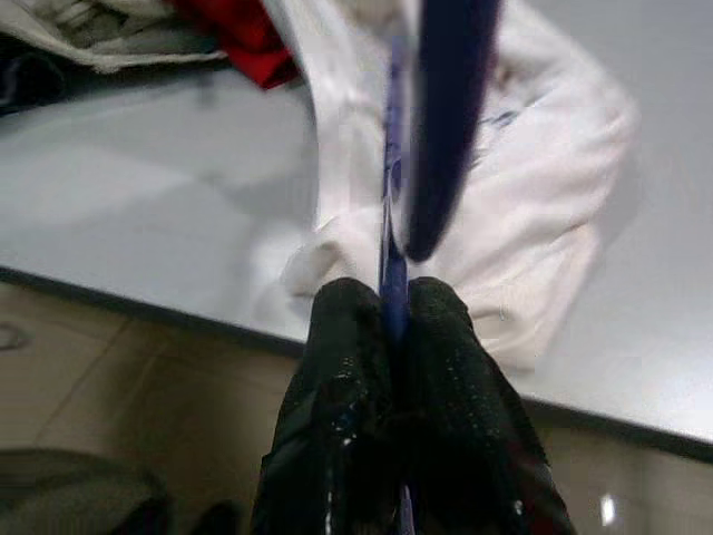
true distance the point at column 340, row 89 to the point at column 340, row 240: 91 millimeters
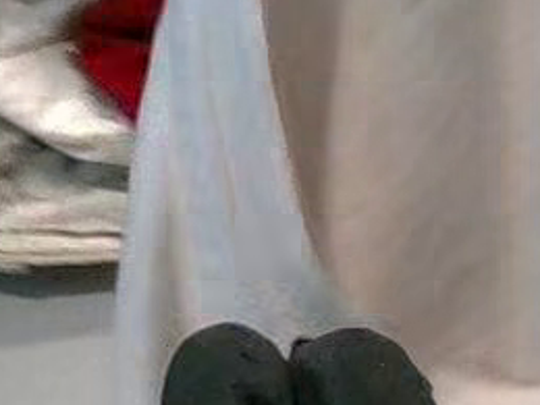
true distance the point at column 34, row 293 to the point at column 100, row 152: 56 millimeters
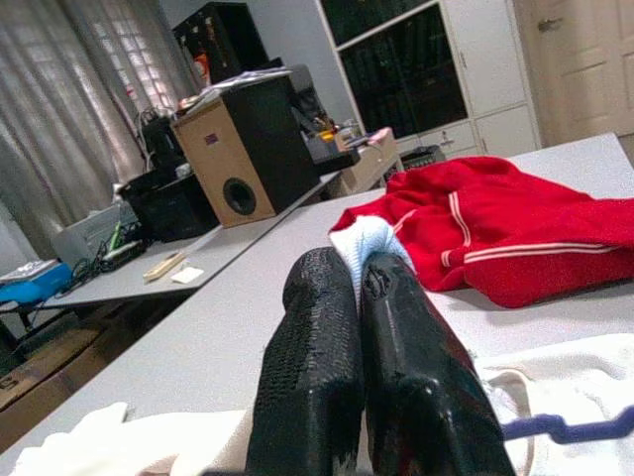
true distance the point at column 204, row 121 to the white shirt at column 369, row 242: 1022 millimeters
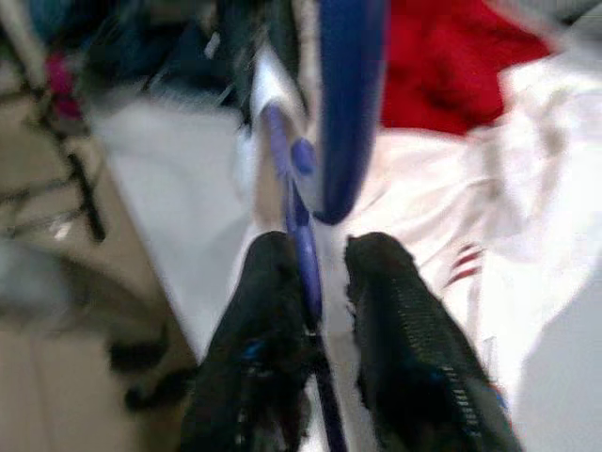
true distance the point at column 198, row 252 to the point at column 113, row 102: 216 millimeters
